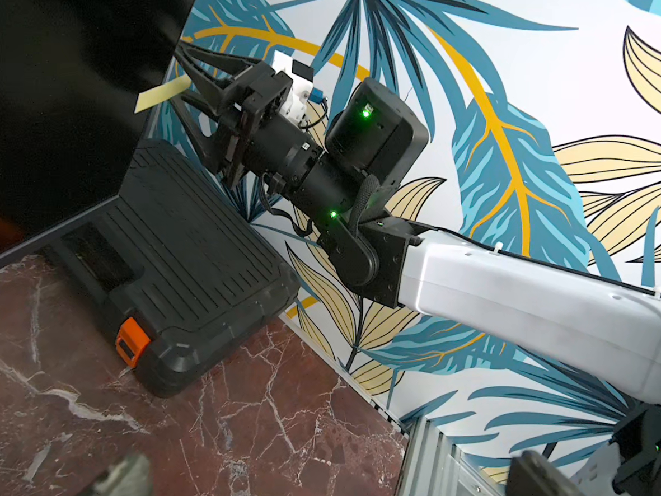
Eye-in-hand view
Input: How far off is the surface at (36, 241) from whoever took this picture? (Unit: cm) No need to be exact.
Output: Approximately 31 centimetres.
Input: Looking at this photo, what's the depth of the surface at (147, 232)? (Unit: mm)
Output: Approximately 514 millimetres.
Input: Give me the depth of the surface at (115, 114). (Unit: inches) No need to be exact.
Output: Approximately 11 inches.
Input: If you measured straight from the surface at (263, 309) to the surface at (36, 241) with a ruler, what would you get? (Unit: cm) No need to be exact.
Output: Approximately 29 centimetres.
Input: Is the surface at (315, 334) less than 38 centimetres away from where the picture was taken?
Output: No.
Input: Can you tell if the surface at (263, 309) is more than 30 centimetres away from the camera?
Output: Yes.
